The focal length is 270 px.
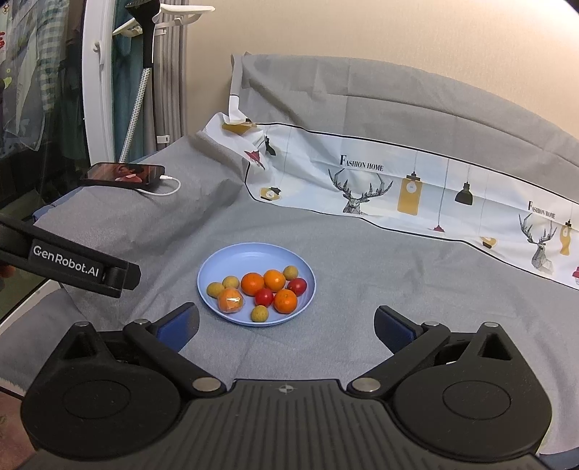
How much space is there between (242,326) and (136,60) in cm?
91.8

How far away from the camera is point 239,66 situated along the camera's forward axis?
66.6cm

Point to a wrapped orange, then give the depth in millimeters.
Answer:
[231, 300], 379 millimeters

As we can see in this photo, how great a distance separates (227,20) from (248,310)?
1.033 metres

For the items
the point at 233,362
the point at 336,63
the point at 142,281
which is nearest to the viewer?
the point at 233,362

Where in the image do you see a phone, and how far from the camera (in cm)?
(123,174), 39.8 cm

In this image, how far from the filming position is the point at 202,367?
1.034ft

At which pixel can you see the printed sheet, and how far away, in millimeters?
(416, 188), 683 millimeters

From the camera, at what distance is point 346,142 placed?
694 mm

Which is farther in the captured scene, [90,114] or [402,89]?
[90,114]

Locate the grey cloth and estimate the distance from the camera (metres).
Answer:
(362, 325), 0.397 metres

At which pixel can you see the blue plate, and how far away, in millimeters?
[253,255], 502 millimeters

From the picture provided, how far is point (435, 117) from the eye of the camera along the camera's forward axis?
59.8cm

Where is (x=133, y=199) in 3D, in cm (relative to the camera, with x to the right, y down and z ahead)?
(-24.5, -6.8, 37.6)

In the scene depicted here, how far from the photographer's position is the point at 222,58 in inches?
33.29

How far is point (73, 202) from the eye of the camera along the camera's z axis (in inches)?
12.54

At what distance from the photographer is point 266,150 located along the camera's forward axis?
74.4 centimetres

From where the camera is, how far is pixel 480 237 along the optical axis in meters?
0.563

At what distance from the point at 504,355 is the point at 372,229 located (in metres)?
0.580

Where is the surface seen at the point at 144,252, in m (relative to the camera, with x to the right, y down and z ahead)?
(-0.233, 0.015, 0.396)

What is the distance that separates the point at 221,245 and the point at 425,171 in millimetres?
563

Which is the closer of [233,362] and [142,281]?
[233,362]
